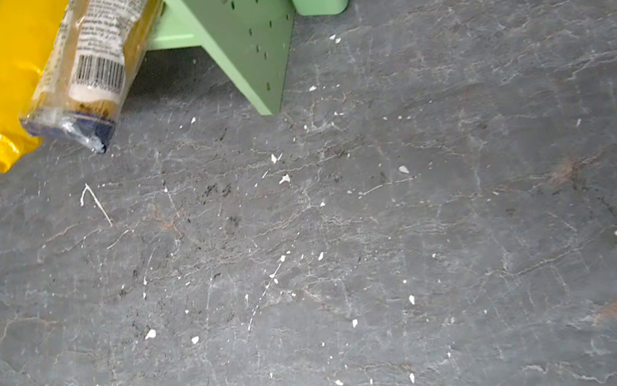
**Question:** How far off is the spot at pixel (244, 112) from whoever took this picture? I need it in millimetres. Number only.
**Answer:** 411

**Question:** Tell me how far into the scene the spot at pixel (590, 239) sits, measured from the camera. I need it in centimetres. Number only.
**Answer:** 28.5

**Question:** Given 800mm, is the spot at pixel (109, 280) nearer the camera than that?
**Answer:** yes

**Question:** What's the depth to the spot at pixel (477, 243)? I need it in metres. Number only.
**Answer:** 0.306

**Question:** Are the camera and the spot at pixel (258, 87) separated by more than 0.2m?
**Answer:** yes

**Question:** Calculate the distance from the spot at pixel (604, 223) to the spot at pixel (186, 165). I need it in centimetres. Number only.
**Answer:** 37.7

